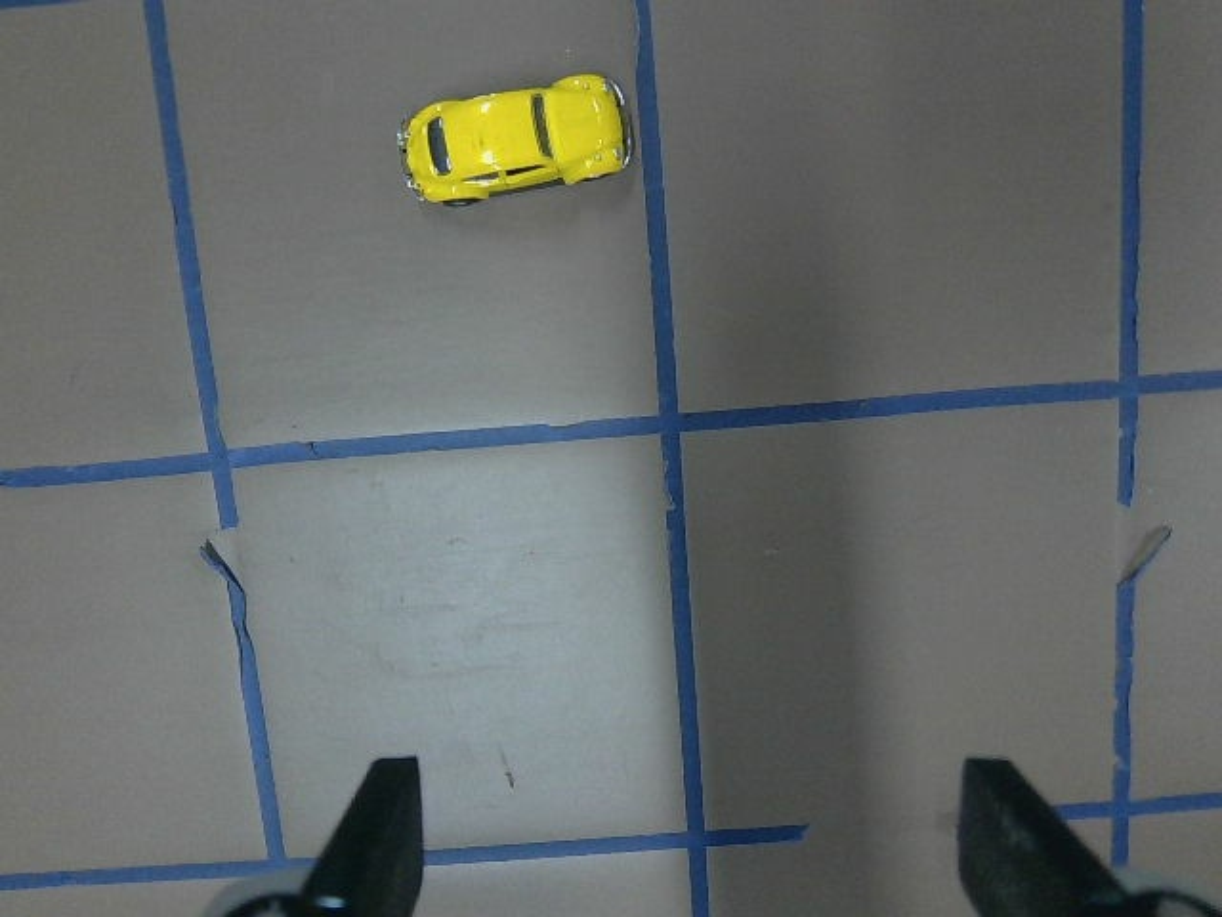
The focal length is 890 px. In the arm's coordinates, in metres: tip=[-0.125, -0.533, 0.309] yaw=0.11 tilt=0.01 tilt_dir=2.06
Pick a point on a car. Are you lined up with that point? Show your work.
Car: pixel (468, 151)
Where the gripper would land: (645, 504)
Offset right in the picture ≈ -0.081 m
Offset up in the picture ≈ 0.176 m
Picture right, in the arm's axes = (cos(yaw), sin(yaw)) = (cos(0.11), sin(0.11)) = (0.994, 0.110)
Picture up, in the arm's axes = (-sin(yaw), cos(yaw)) = (-0.110, 0.994)
Move = offset right × picture right + offset up × picture up = -0.081 × (0.994, 0.110) + 0.176 × (-0.110, 0.994) = (-0.100, 0.166) m
Goal = tip + move = (-0.125, -0.533) + (-0.100, 0.166) = (-0.225, -0.367) m
Distance to move = √((-0.100)² + 0.166²) = 0.194 m
Lined up (within 0.02 m)? 0.194 ≥ 0.02, so no
